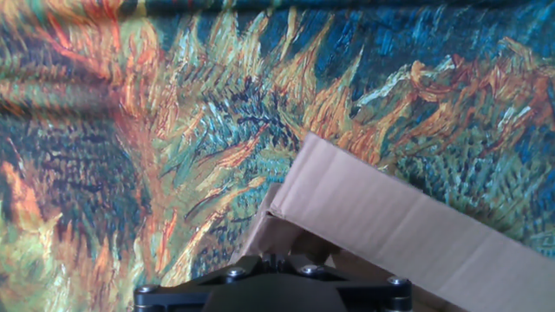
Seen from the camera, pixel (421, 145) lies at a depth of 14.6 inches.
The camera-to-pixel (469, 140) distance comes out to 14.6 inches.
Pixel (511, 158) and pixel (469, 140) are 1.7 inches apart.
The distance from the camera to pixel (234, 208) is 14.8 inches.
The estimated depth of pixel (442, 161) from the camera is 14.7 inches.
